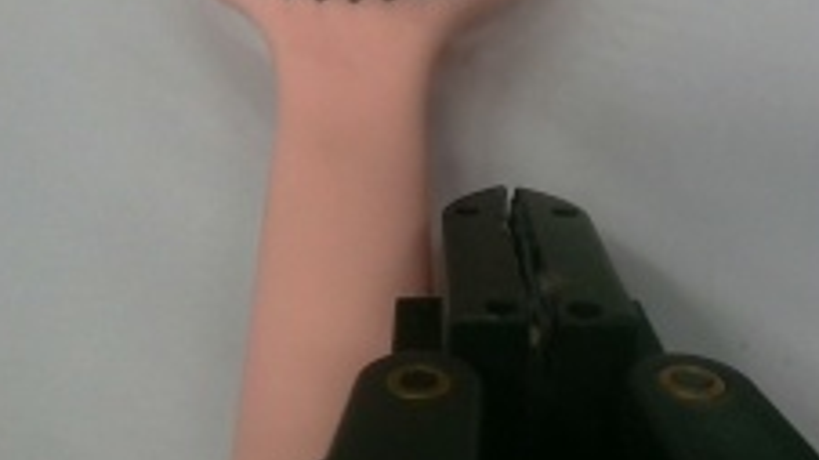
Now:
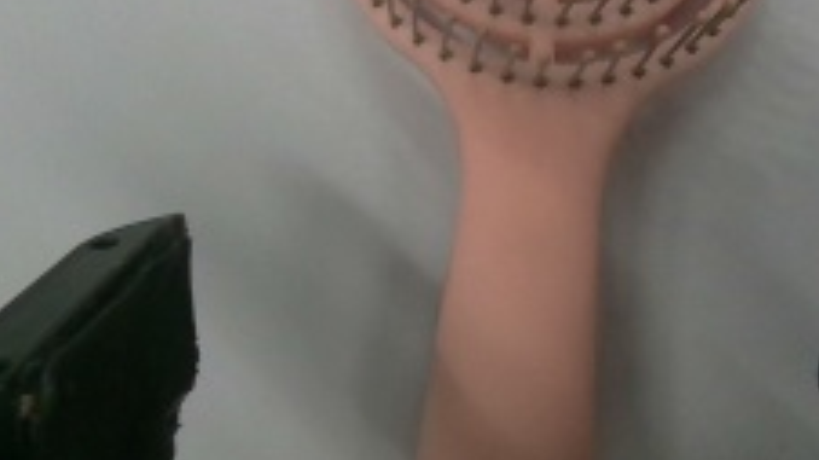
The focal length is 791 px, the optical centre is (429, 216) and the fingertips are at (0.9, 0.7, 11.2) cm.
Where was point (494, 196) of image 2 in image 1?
[310, 101]
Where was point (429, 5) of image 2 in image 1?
out of view
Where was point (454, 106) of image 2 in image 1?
[268, 28]
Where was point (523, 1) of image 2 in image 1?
out of view
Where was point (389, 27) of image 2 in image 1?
out of view
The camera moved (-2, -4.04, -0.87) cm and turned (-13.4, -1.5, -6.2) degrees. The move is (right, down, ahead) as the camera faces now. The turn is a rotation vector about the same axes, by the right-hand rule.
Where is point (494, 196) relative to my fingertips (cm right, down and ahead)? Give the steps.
In image 1: (310, 101)
Lens distortion: small
Corrected for the turn = (310, 101) rotated by (13.4, 1.5, 6.2) degrees = (348, -109)
Shift in y = -109 - 196 = -305 px
Pixels from centre = -109 - 216 = -325 px
Depth = (focal length * move down - pixels from centre * move ahead) / shift = (791 * (-4.04) - (-325) * (-0.87)) / (-305) = (-3195.64 - 282.75) / (-305) = -3478.39 / (-305) = 11.4 cm
Right of the camera = (x - centre x) * depth / focal length = (494 - 429) * 11.4 / 791 = 0.9 cm
Down from the camera = (y - centre y) * depth / focal length = (196 - 216) * 11.4 / 791 = -0.3 cm
Offset = (right, down, depth) - fingertips = (0.9, -0.3, 11.4) - (0.9, 0.7, 11.2) = (0.0, -1.0, 0.2) cm
Between the fingers? yes
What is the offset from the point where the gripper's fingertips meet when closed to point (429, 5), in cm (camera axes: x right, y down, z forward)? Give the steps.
In image 1: out of view, so can't triangulate
Estimated depth: about 12.3 cm
Right of the camera = (x - centre x) * depth / focal length = (429 - 429) * 12.3 / 791 = 0.0 cm
Down from the camera = (y - centre y) * depth / focal length = (5 - 216) * 12.3 / 791 = -3.3 cm
Offset = (right, down, depth) - fingertips = (0.0, -3.3, 12.3) - (0.9, 0.7, 11.2) = (-0.9, -4.0, 1.1) cm
Between the fingers? no
